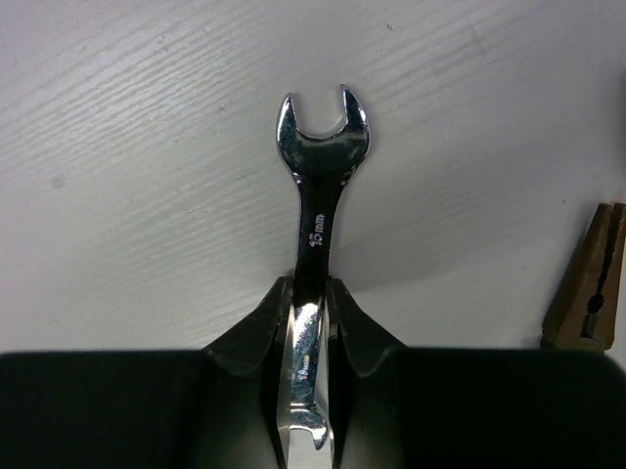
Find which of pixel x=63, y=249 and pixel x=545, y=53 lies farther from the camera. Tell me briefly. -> Of pixel x=63, y=249 and pixel x=545, y=53, the one with the larger depth is pixel x=63, y=249.
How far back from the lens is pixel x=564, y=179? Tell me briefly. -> Looking through the camera, pixel x=564, y=179 is about 5.2 inches away.
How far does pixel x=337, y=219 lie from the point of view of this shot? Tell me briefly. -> The z-distance from the camera to pixel x=337, y=219 is 5.4 inches.
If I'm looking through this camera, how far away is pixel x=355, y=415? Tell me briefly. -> In this image, the depth of pixel x=355, y=415 is roughly 2.1 inches.
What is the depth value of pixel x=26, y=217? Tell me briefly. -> In camera coordinates, pixel x=26, y=217 has a depth of 5.6 inches.
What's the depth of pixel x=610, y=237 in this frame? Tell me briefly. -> Pixel x=610, y=237 has a depth from the camera of 5.2 inches.
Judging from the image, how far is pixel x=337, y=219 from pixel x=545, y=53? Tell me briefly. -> As the crow flies, pixel x=337, y=219 to pixel x=545, y=53 is 3.3 inches.
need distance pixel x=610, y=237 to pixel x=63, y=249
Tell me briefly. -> Measured in 3D, the distance from pixel x=610, y=237 to pixel x=63, y=249 is 7.9 inches.
